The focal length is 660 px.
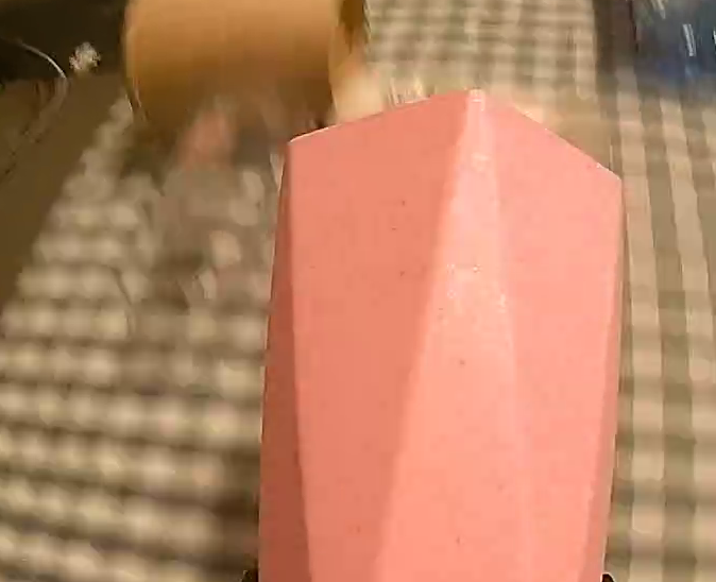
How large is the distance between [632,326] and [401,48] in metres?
0.20

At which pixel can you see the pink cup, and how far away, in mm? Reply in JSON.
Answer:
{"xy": [442, 427], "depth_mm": 84}

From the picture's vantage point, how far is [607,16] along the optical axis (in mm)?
323

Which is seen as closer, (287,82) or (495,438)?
(495,438)

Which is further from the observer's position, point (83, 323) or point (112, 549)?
point (83, 323)

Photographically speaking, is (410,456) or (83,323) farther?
(83,323)

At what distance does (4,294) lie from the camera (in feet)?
1.92

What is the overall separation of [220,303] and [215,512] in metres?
0.08

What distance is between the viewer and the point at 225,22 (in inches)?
9.58

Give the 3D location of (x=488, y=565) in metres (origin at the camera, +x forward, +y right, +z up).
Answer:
(0.077, 0.016, -0.035)

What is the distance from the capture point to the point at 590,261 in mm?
100

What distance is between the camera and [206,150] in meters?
0.21

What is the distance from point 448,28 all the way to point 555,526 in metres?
0.31

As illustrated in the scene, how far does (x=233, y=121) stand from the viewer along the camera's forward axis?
222 millimetres

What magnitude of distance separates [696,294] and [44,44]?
877 millimetres

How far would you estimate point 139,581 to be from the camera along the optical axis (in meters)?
0.19

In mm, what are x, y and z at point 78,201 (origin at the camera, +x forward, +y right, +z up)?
(301, -137, 48)

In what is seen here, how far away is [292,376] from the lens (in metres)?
0.10
